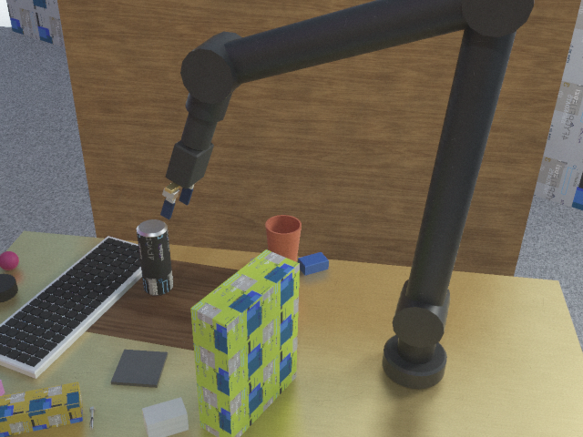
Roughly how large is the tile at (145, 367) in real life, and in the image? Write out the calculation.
Real size ≈ 7.0 cm
Edge pixels: (118, 366), (162, 369)
Size in the image = √((162 - 118)² + (369 - 366)²) = 44 px
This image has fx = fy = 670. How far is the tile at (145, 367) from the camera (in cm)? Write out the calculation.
Distance = focal length · real size / size in the image = 670 · 7.0 / 44 = 106.6 cm
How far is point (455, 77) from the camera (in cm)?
79.0
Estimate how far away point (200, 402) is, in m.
0.919
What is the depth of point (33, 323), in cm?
110.3
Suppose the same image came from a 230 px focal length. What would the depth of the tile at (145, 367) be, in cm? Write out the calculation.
Distance = focal length · real size / size in the image = 230 · 7.0 / 44 = 36.6 cm
